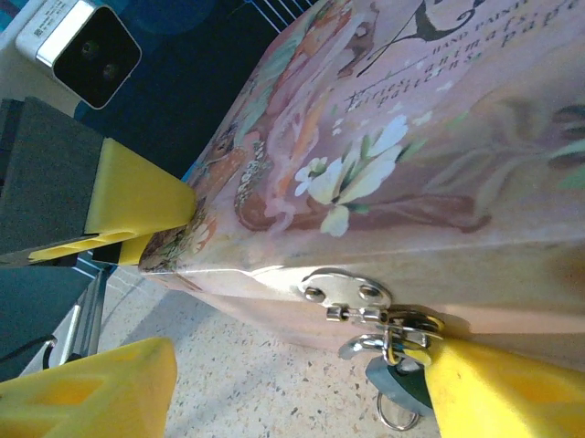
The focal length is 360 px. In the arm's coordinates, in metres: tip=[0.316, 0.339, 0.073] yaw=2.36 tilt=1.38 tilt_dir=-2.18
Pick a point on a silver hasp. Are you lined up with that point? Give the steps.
Silver hasp: pixel (352, 291)
Going straight down, the gripper lands at: (417, 423)
Error right in the image ≈ 0.025 m, ignoring height (the point only appears left of the landing spot because of the viewpoint)
Error up in the image ≈ 0.000 m
Image right, in the arm's axes = (cos(yaw), sin(yaw)) = (cos(2.36), sin(2.36)) = (-0.710, 0.704)
Image up, in the arm's axes = (-sin(yaw), cos(yaw)) = (-0.704, -0.710)
Move = error right × image right + error up × image up = 0.025 × (-0.710, 0.704) + 0.000 × (-0.704, -0.710) = (-0.018, 0.018) m
New position = tip + move = (0.316, 0.339) + (-0.018, 0.018) = (0.298, 0.357) m
Distance to move = √((-0.018)² + 0.018²) = 0.025 m
Lined up (within 0.02 m)? 0.025 ≥ 0.02, so no
